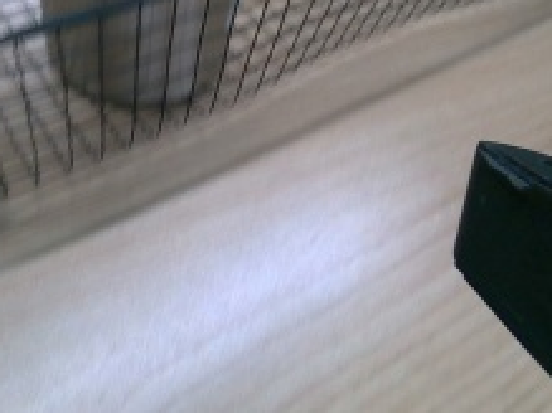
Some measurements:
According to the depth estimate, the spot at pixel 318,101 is 0.26 metres from the camera.
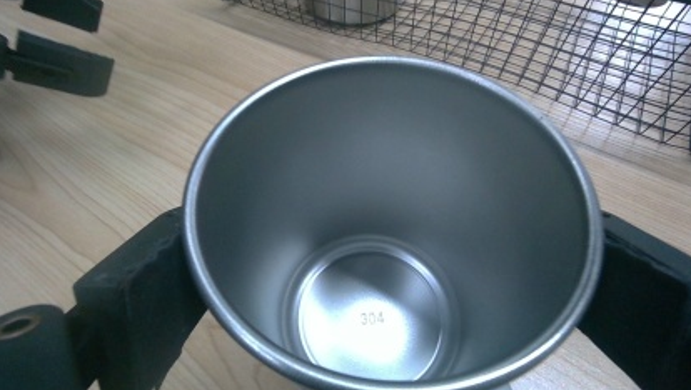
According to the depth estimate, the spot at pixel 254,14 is 0.32 metres from the camera.
